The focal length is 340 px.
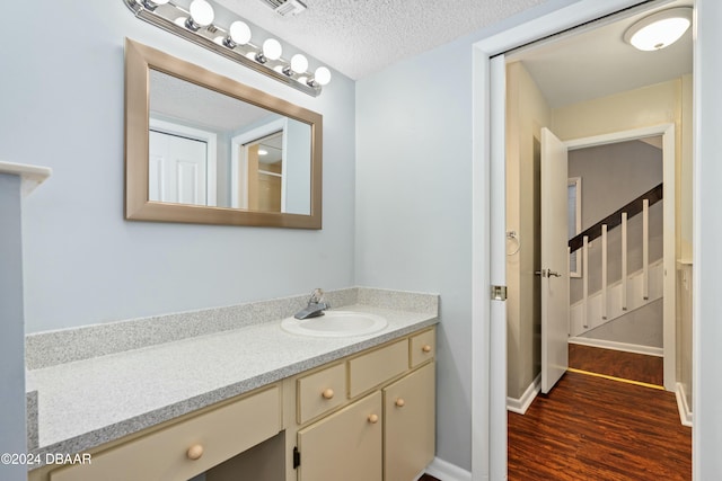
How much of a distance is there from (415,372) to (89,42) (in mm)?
1728

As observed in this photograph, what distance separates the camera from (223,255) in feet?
4.76

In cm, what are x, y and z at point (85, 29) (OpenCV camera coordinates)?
(-88, -67, 110)

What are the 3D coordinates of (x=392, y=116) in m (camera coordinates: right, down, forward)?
(0.17, -0.69, 1.92)

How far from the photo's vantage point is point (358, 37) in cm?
166

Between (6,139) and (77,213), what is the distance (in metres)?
0.25

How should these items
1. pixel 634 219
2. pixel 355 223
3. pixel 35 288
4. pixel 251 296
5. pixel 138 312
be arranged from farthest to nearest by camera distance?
pixel 634 219, pixel 355 223, pixel 251 296, pixel 138 312, pixel 35 288

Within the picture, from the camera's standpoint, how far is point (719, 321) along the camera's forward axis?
3.46 feet

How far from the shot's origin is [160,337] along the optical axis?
4.05 feet

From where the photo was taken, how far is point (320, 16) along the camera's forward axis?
4.95ft

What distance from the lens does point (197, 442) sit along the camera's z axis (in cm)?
85

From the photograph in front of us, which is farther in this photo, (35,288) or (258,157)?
(258,157)

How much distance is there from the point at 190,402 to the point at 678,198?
3.24 meters

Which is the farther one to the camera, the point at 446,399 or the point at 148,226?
the point at 446,399

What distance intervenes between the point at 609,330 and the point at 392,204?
135 inches

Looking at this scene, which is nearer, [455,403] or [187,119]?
[187,119]

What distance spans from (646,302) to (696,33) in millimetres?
3400

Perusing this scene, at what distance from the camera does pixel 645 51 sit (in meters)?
2.15

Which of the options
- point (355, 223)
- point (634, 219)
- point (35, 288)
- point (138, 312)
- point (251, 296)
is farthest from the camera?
point (634, 219)

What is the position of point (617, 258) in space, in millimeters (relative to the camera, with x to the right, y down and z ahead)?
(2921, 205, 3924)

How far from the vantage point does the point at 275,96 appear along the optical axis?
1.65 metres

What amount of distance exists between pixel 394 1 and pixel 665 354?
10.2ft

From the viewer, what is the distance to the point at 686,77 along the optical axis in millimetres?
2484
